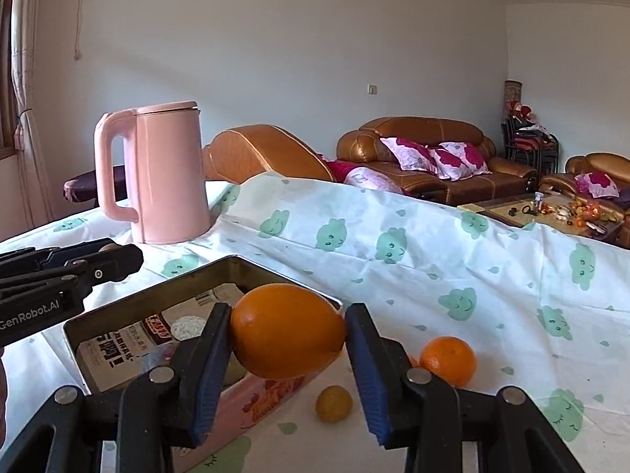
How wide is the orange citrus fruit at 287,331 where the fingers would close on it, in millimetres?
37 millimetres or so.

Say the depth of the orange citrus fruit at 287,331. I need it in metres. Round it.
Maybe 0.10 metres.

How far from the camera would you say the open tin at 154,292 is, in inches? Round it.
Somewhere near 11 inches.

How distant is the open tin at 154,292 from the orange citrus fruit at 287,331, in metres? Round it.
I'd say 0.23 metres.

